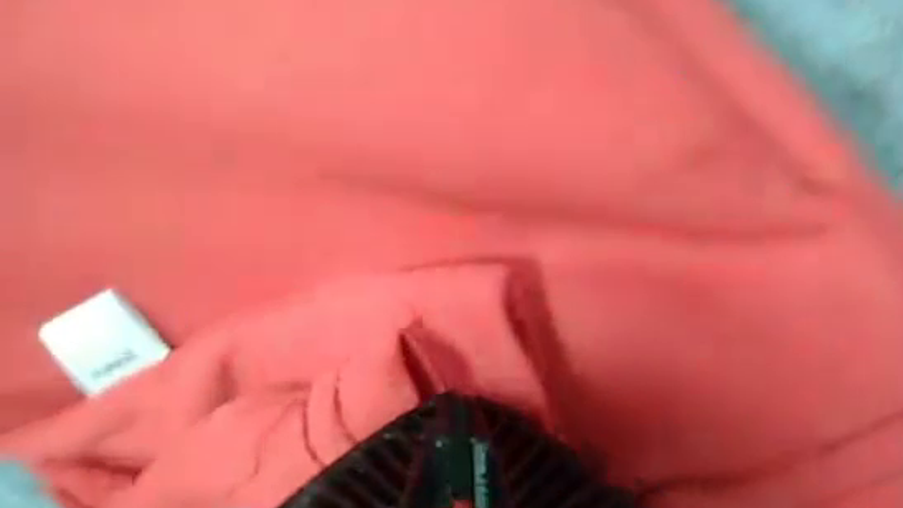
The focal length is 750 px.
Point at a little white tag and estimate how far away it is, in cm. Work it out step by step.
Position in the image: (101, 340)
Endpoints: (83, 304), (123, 378)
Size in the image = √((123 − 83)² + (378 − 304)²) = 84 px
Actual size ≈ 1.6 cm
Depth = focal length × actual size / size in the image = 750 × 1.6 / 84 = 14.3 cm
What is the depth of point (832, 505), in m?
0.144
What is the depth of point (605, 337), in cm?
13.4
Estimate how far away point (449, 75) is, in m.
0.115
